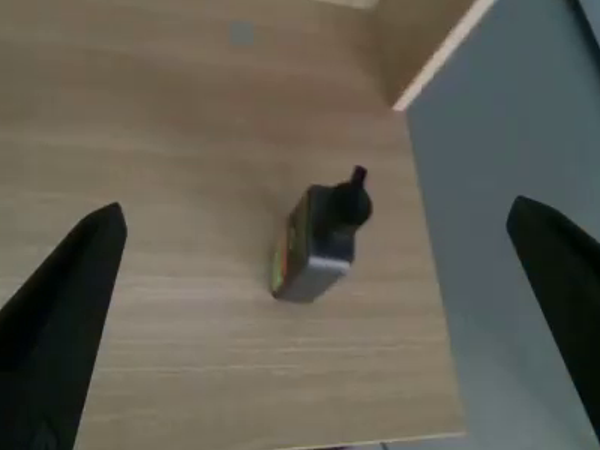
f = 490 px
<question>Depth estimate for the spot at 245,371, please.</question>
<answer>389 millimetres</answer>
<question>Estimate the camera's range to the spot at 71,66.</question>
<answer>432 millimetres</answer>
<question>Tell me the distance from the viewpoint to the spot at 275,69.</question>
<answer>511 millimetres</answer>
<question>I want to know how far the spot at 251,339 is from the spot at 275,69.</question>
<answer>278 millimetres</answer>
